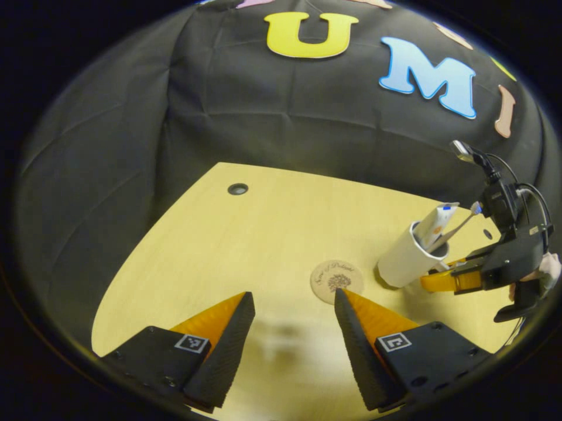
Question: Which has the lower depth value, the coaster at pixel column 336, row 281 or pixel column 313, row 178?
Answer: The coaster at pixel column 336, row 281, it seems.

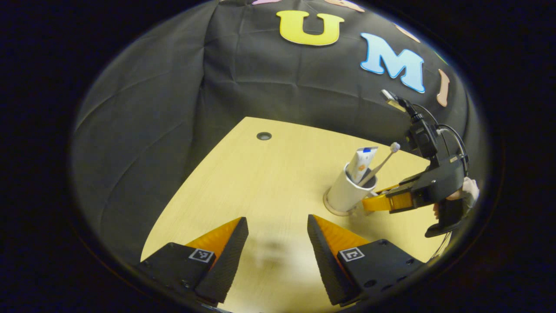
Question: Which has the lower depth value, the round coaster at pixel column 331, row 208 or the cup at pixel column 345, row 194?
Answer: The cup, it seems.

